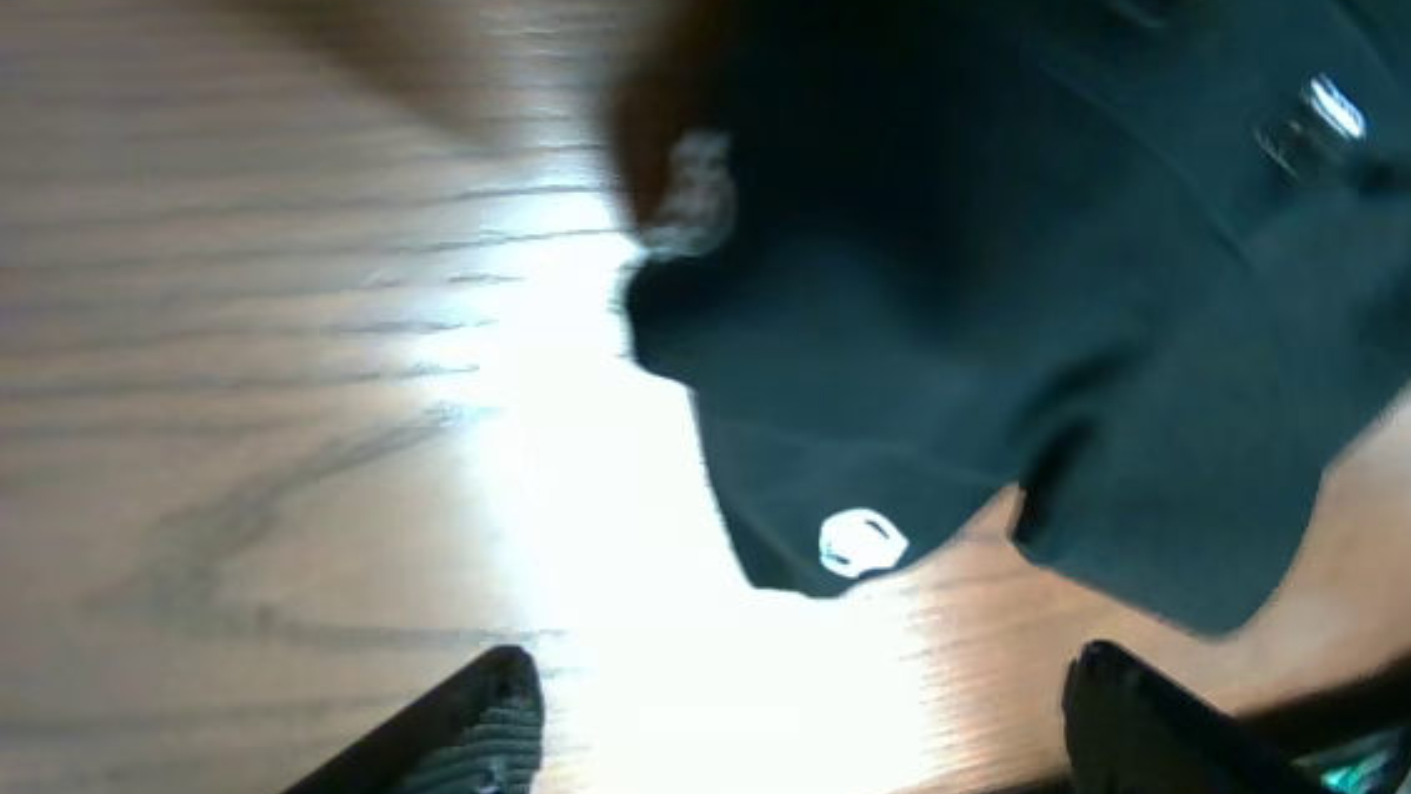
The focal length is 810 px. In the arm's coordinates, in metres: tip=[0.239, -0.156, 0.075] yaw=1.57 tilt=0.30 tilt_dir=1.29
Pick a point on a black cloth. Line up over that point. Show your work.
Black cloth: at (1030, 293)
Where the gripper would land: (708, 429)
Offset right in the picture ~ 0.042 m
Offset up in the picture ~ 0.033 m
Picture right, in the arm's axes = (cos(yaw), sin(yaw)) = (cos(1.57), sin(1.57)) = (0.001, 1.000)
Picture up, in the arm's axes = (-sin(yaw), cos(yaw)) = (-1.000, 0.001)
Move = offset right * picture right + offset up * picture up = 0.042 * (0.001, 1.000) + 0.033 * (-1.000, 0.001) = (-0.033, 0.042) m
Goal = tip + move = (0.239, -0.156) + (-0.033, 0.042) = (0.206, -0.114) m
Distance to move = sqrt((-0.033)**2 + 0.042**2) = 0.053 m
Lined up before moving (within 0.02 m)? 0.053 >= 0.02, so no
